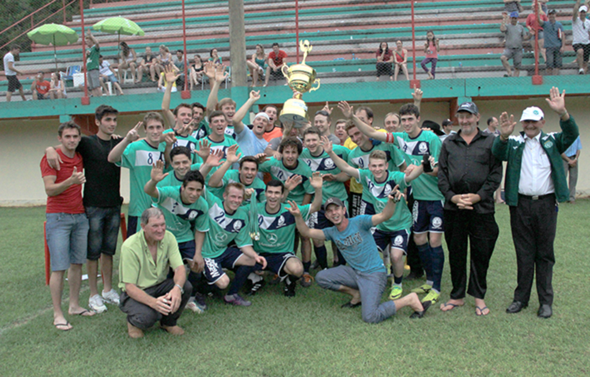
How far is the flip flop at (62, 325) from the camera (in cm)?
422.7
